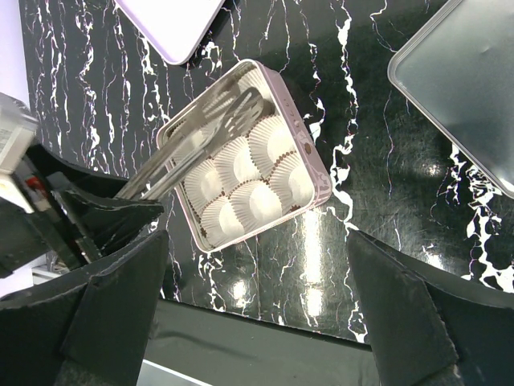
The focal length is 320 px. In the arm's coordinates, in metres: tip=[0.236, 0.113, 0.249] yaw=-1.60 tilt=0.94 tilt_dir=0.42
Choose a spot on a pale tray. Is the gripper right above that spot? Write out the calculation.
Pale tray: at (458, 89)
Going straight down, the gripper lands at: (368, 202)
Gap right in the image ≈ 0.085 m
Gap up in the image ≈ 0.112 m
Image right, in the arm's axes = (cos(yaw), sin(yaw)) = (cos(-1.60), sin(-1.60)) = (-0.029, -1.000)
Image up, in the arm's axes = (-sin(yaw), cos(yaw)) = (1.000, -0.029)
Move = gap right · image right + gap up · image up = 0.085 · (-0.029, -1.000) + 0.112 · (1.000, -0.029) = (0.110, -0.088) m
Goal = tip + move = (0.236, 0.113) + (0.110, -0.088) = (0.346, 0.025) m
Length of the move = √(0.110² + (-0.088)²) = 0.141 m
Lined up (within 0.02 m)? 0.141 ≥ 0.02, so no
